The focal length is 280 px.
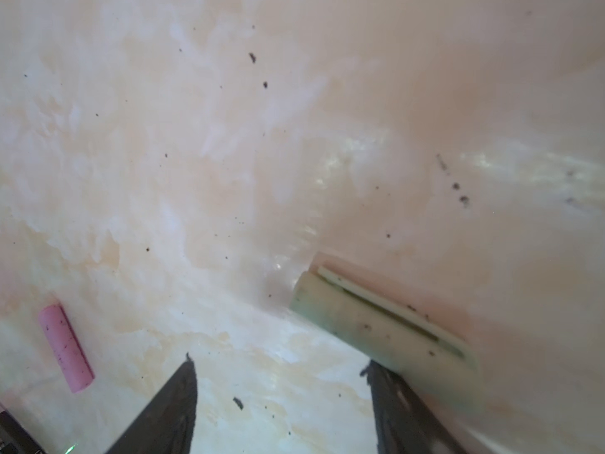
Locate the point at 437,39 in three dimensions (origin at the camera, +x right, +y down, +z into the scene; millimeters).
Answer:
(32, -43, 69)

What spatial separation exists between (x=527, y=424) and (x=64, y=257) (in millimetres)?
230

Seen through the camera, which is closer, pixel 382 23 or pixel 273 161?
pixel 382 23

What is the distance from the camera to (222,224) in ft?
0.361

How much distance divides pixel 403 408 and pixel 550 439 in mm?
48

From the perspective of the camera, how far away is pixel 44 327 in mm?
177

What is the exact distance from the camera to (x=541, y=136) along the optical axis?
6.7cm

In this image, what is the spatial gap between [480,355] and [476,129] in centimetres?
6.0

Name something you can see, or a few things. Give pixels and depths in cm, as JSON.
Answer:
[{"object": "worktop", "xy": [268, 106], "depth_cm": 8.9}, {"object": "pink cap", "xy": [64, 351], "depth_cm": 18.0}, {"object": "pale green cap", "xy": [377, 323], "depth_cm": 8.9}]

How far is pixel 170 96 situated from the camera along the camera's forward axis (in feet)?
0.337

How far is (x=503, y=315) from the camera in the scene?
0.081 metres

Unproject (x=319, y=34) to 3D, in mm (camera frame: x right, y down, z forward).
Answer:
(5, -51, 78)

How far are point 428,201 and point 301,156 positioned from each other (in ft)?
0.128

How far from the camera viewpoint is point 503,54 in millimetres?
65

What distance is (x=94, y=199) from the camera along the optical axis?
138mm

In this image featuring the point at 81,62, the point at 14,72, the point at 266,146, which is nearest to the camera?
the point at 266,146

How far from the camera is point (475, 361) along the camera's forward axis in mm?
87

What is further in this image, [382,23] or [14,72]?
[14,72]
